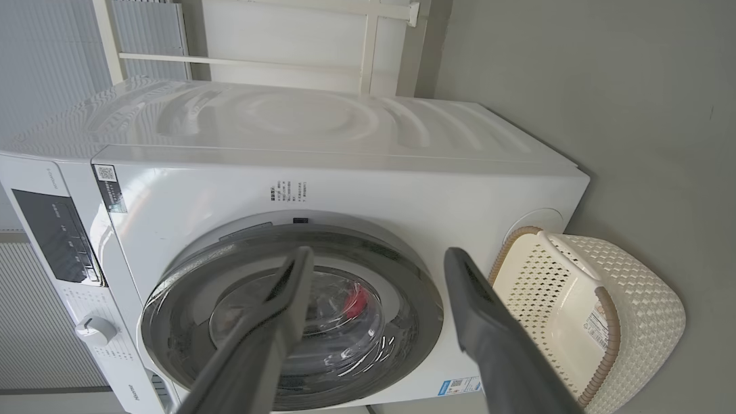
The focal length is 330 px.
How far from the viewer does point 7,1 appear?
1.090 m

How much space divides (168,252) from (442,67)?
1.048 meters

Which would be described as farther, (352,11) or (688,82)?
(352,11)

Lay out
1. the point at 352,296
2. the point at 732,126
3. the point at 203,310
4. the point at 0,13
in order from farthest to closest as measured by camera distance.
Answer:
the point at 0,13, the point at 352,296, the point at 203,310, the point at 732,126

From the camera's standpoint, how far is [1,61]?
1.164m

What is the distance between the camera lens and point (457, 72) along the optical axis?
3.489 feet

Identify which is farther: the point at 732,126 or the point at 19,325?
the point at 19,325

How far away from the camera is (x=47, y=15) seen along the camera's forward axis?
3.722ft

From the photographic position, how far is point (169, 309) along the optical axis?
18.04 inches

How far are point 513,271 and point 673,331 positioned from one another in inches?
8.98

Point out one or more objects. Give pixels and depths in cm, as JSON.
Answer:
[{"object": "door", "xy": [410, 285], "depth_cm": 50.1}, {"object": "control panel", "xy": [57, 235], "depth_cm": 42.8}, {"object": "basket", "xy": [640, 299], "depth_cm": 37.6}]

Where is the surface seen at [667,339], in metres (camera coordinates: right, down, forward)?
(0.358, 0.158, 0.377)

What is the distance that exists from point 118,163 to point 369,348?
0.520 meters

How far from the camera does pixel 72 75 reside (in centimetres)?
123.1

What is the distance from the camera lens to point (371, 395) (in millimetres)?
740

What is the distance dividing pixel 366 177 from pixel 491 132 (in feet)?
1.184

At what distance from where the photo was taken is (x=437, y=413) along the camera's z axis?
113.5cm

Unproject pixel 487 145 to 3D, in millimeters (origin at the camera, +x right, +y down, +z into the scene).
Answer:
(210, -108, 602)
